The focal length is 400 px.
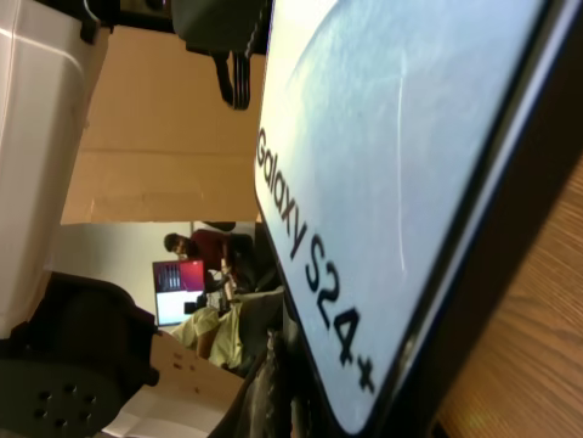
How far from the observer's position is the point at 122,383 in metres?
0.263

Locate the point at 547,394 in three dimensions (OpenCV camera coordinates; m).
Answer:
(0.199, 0.137, 0.295)

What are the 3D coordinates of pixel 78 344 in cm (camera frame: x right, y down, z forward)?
(-13.4, 7.9, 25.5)

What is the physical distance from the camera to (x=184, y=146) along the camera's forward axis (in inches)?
31.64

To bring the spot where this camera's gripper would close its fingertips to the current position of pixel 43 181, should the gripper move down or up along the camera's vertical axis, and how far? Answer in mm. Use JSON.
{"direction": "up", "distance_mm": 54}

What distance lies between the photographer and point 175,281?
2.995 metres

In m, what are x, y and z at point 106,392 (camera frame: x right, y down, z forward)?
(-0.118, 0.110, 0.256)

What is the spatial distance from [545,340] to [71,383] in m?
0.337

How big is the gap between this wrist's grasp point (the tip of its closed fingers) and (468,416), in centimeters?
37.4

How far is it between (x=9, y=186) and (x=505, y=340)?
376mm

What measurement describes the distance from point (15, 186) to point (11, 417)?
0.473 feet

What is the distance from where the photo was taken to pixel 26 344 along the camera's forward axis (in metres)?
0.241

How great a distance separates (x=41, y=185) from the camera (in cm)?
21.3

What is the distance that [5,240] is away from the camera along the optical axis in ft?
0.707

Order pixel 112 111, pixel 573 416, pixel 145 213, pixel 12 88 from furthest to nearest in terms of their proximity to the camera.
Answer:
pixel 145 213 > pixel 112 111 > pixel 573 416 > pixel 12 88

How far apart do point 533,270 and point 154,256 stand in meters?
3.096

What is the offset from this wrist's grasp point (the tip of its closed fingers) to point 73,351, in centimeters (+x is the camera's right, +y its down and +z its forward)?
(-14.0, 4.8, 15.6)

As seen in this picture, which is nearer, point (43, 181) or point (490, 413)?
point (43, 181)

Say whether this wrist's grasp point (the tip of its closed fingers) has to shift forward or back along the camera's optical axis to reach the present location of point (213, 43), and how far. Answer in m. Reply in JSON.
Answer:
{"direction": "forward", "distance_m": 0.022}

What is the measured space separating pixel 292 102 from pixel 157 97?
0.779 metres

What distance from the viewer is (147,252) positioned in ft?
10.234

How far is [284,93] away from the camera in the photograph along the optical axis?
7.9cm

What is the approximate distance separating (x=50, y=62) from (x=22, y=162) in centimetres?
5.2

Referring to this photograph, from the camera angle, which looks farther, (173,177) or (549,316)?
(173,177)

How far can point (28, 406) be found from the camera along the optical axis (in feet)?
0.805

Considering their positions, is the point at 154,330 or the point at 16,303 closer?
the point at 16,303

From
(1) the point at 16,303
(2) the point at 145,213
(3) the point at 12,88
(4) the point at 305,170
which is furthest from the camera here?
(2) the point at 145,213
